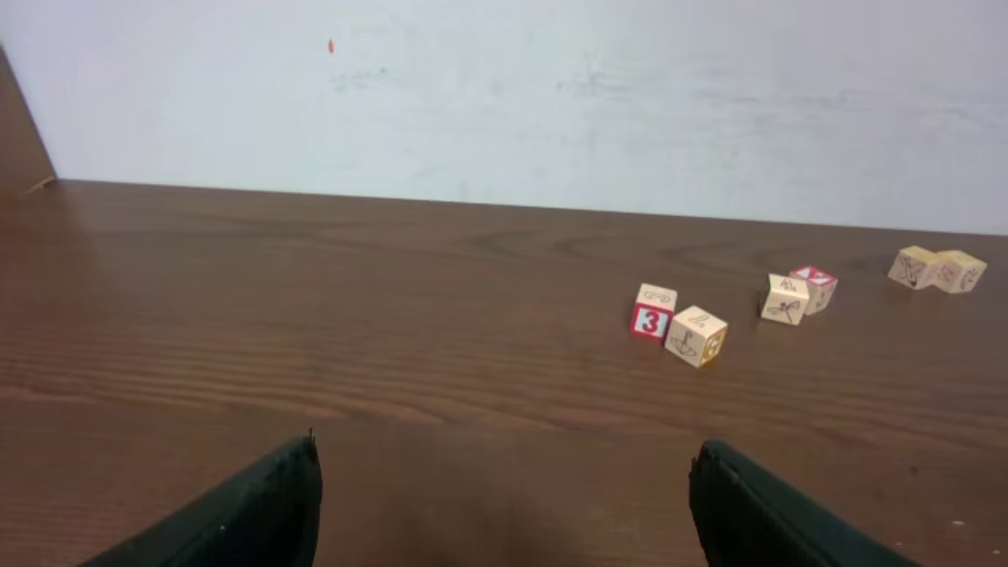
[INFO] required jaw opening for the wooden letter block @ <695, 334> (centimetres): 3.9
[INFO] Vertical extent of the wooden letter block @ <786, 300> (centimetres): 3.3
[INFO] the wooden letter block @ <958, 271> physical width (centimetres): 3.8
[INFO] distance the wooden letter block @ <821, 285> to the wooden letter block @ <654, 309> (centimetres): 15.9
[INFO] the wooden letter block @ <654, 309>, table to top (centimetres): 3.2
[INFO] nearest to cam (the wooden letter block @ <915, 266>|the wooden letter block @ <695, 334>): wooden letter block @ <695, 334>
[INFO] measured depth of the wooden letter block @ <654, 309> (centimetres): 39.4
